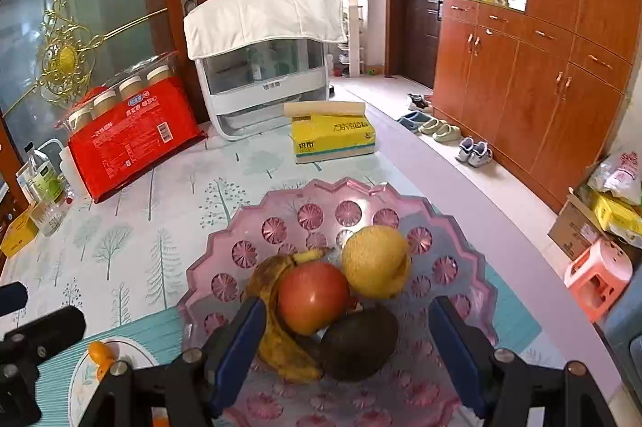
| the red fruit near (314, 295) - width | 2.6 in |
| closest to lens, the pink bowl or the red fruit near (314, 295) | the pink bowl |
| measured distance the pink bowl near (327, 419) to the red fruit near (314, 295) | 4.1 in |
